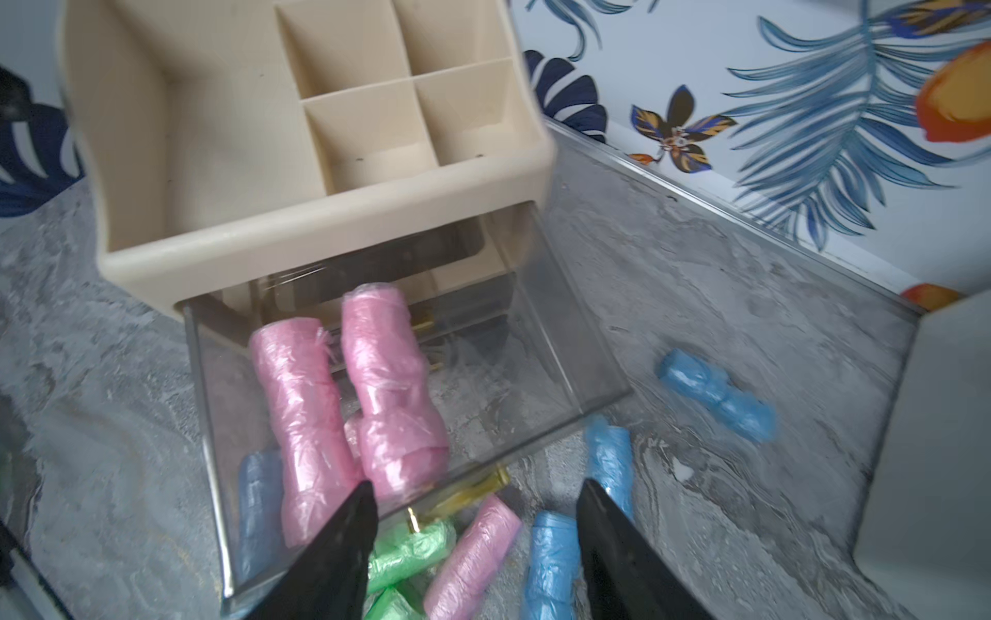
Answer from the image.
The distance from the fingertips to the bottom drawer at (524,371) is 29 cm.
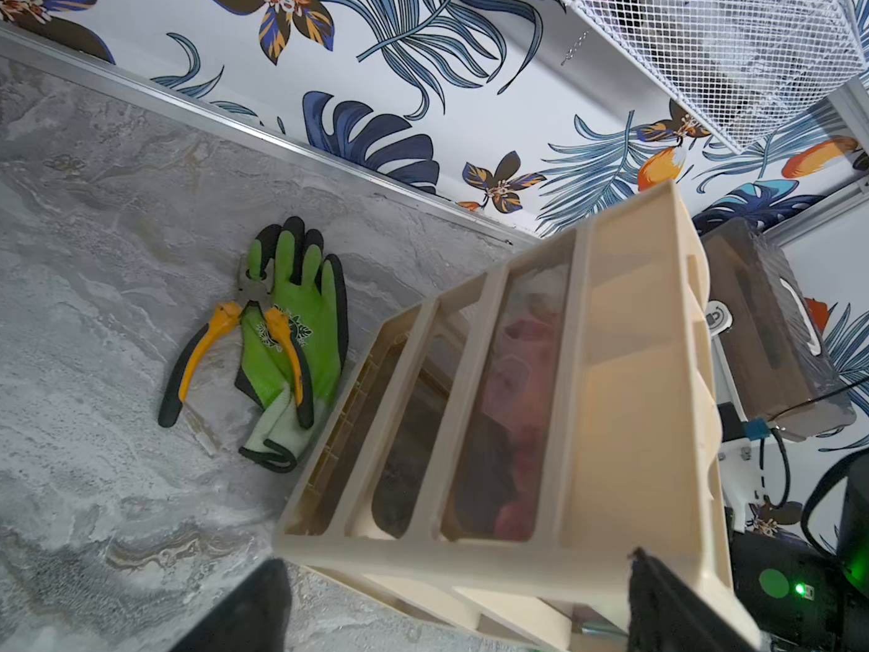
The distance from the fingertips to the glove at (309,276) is 38 cm.
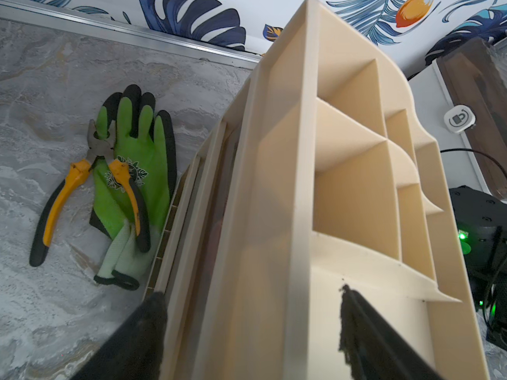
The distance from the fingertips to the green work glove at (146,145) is 29 cm.
